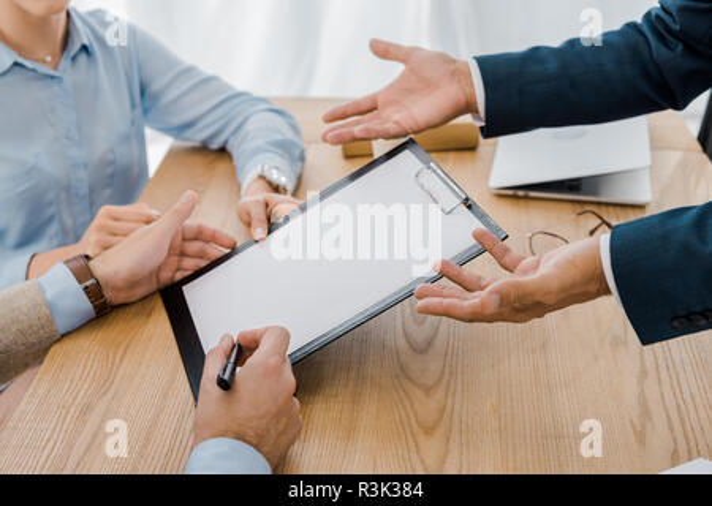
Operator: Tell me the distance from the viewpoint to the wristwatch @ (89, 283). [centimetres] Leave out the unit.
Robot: 106.0
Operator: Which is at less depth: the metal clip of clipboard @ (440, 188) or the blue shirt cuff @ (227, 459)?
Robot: blue shirt cuff
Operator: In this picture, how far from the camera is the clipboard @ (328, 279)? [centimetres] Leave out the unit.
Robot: 101.7
